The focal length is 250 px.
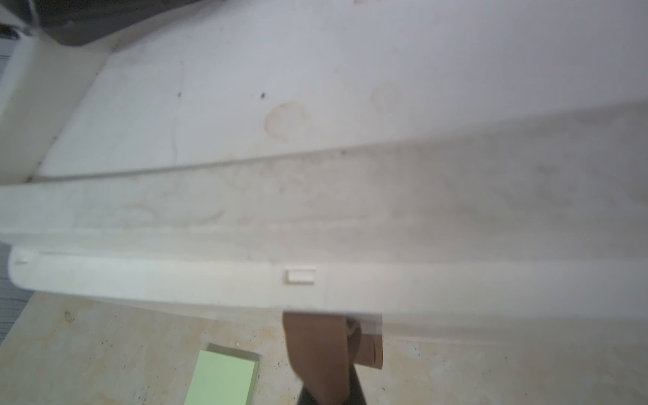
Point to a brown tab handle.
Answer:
(315, 346)

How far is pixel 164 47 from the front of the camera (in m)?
0.10

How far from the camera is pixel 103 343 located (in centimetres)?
35.5

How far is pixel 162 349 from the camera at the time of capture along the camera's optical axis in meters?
0.32

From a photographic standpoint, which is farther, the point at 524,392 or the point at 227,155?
the point at 524,392

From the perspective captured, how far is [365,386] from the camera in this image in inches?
9.34

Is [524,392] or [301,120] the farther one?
[524,392]

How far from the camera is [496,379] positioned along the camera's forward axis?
21.0 cm

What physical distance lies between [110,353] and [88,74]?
398mm

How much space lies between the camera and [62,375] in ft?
1.15

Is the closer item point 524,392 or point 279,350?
point 524,392

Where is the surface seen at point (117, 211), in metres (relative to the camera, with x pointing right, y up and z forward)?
(-0.053, -0.002, 0.066)

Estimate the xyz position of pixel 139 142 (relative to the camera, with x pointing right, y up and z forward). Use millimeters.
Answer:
(-55, 16, 77)

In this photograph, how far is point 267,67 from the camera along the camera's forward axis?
0.08 m

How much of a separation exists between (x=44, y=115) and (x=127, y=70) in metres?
0.03

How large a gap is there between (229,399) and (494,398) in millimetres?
266

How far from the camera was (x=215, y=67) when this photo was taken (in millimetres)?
87

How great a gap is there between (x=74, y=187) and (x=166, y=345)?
0.34m
